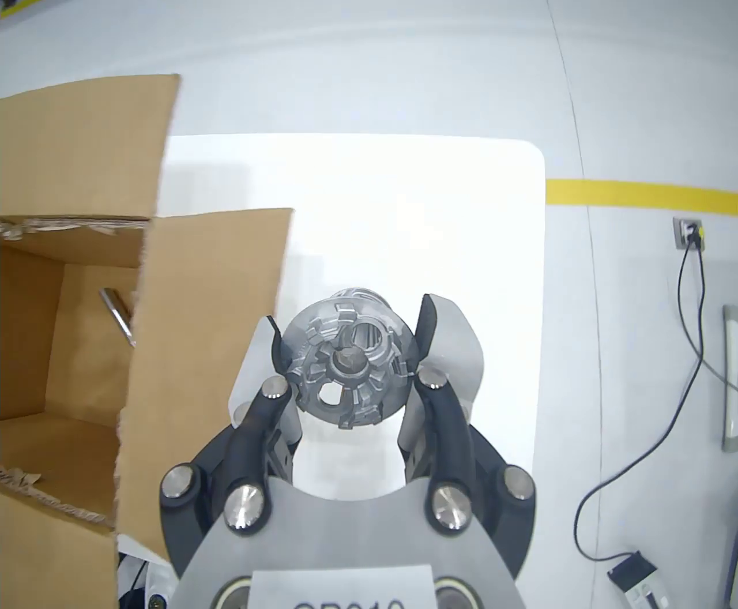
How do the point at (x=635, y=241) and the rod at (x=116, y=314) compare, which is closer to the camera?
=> rod at (x=116, y=314)
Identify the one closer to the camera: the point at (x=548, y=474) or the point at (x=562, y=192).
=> point at (x=548, y=474)
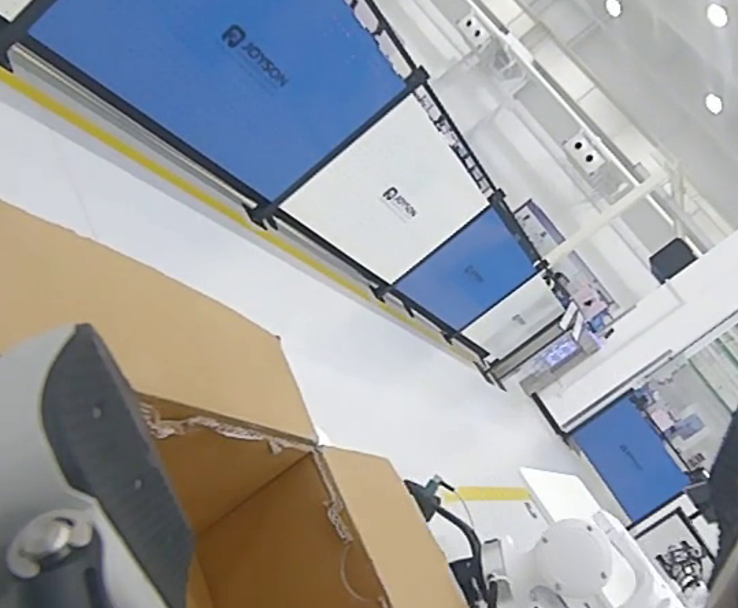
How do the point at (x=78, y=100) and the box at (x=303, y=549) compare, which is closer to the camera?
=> box at (x=303, y=549)
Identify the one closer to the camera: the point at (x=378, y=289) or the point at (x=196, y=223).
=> point at (x=196, y=223)
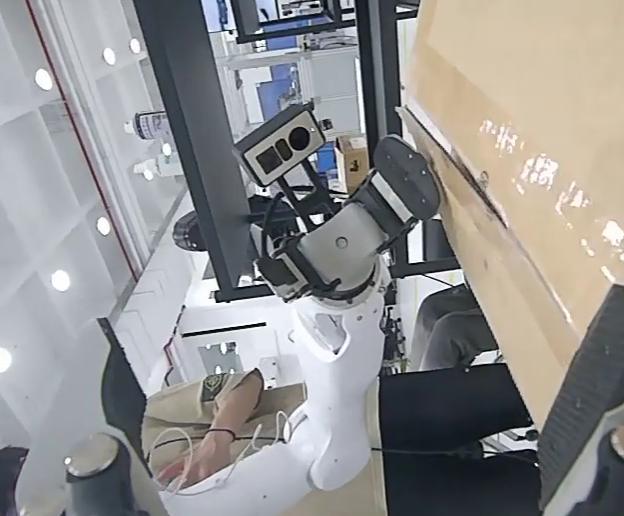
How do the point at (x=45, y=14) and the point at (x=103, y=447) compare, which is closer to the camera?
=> point at (x=103, y=447)
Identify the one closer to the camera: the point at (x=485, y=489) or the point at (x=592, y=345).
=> point at (x=592, y=345)
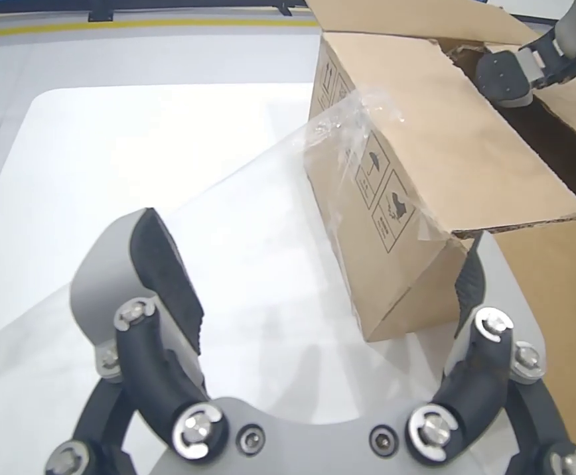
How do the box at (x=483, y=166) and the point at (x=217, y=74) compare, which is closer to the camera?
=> box at (x=483, y=166)
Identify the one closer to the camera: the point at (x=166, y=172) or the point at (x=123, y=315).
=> point at (x=123, y=315)
